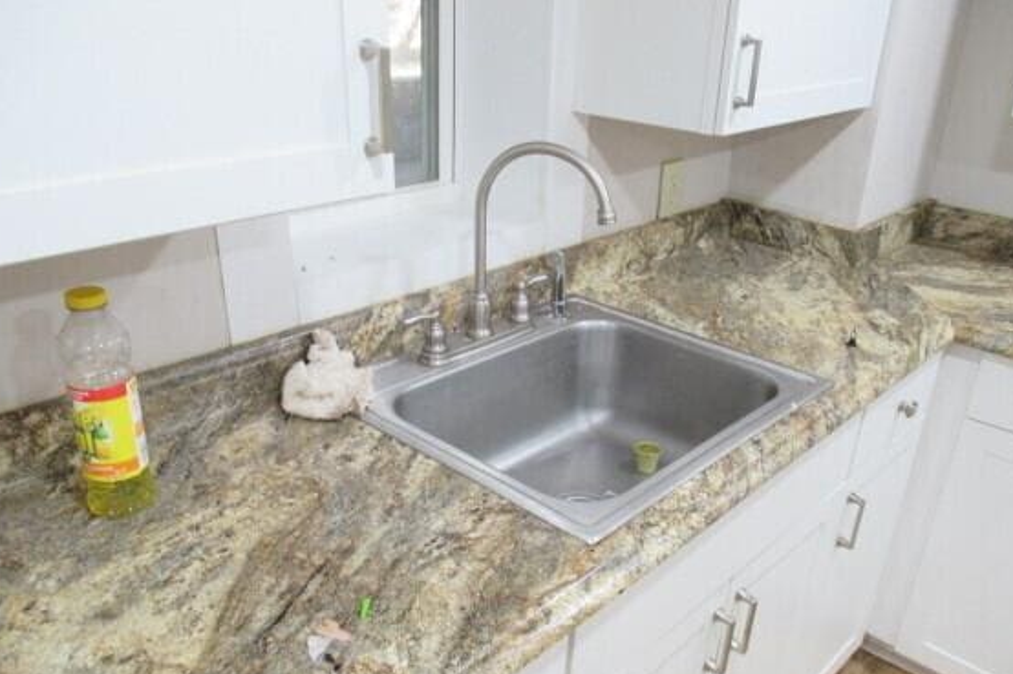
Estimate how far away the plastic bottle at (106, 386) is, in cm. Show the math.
Opposite edges: (83, 285), (123, 515)
True size ~ 25.9 cm
Size in the image = sqrt((123 - 83)**2 + (515 - 285)**2) = 233 px
Focal length ~ 850 px
Depth = focal length * true size / size in the image = 850 * 25.9 / 233 = 94.5 cm
